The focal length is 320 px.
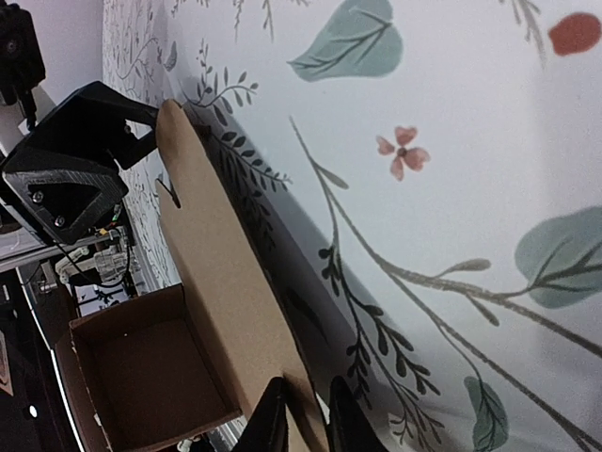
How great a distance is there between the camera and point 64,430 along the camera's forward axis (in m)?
3.03

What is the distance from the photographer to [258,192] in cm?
10.7

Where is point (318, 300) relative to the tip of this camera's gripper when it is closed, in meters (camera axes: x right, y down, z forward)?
(0.004, -0.030, 0.002)

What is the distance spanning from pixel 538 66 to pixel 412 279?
0.05m

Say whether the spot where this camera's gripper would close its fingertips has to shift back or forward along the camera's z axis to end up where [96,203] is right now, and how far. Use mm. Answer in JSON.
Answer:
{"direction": "forward", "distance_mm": 57}

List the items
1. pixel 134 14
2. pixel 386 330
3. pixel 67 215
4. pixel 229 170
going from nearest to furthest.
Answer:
pixel 386 330, pixel 229 170, pixel 67 215, pixel 134 14

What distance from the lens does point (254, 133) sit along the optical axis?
9.9 centimetres

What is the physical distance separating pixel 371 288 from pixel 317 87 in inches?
1.95

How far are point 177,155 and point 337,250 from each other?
0.326ft

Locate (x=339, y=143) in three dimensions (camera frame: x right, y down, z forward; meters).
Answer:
(0.008, -0.018, 0.071)

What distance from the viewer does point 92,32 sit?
1.572ft

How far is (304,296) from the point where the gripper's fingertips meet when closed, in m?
0.03

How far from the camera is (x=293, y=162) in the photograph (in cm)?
8.7

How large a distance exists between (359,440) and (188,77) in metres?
0.15

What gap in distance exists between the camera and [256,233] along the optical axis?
0.12 metres

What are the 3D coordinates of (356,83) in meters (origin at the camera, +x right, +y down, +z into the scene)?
(0.011, -0.029, 0.062)

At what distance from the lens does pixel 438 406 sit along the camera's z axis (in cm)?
6.5

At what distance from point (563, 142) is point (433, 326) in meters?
0.04

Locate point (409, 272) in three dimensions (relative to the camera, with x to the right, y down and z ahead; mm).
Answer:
(22, 10, 64)

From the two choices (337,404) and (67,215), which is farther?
(67,215)

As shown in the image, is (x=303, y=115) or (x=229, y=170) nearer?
(x=303, y=115)

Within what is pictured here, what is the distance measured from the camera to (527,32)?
3.3cm

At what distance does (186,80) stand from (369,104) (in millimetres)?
112

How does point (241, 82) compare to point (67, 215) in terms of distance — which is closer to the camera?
point (241, 82)

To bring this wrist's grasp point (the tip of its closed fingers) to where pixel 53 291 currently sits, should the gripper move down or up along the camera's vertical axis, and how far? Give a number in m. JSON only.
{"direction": "down", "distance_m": 0.197}

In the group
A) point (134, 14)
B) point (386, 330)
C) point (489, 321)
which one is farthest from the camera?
point (134, 14)

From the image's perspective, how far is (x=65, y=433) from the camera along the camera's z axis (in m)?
3.02
